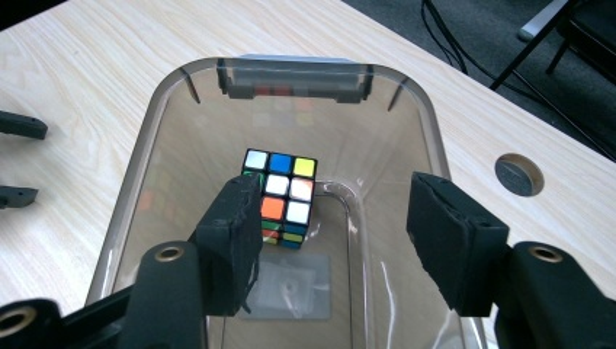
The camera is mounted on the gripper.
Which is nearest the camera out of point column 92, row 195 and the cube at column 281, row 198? The cube at column 281, row 198, it seems.
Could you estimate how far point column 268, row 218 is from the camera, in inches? That's 8.6 in.
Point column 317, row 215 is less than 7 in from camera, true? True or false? false
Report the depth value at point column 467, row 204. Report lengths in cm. 7.9 cm from the camera.
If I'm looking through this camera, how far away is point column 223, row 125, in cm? 23.1 cm, roughly.
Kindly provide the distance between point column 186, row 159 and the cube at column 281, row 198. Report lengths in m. I'd say 0.069 m.
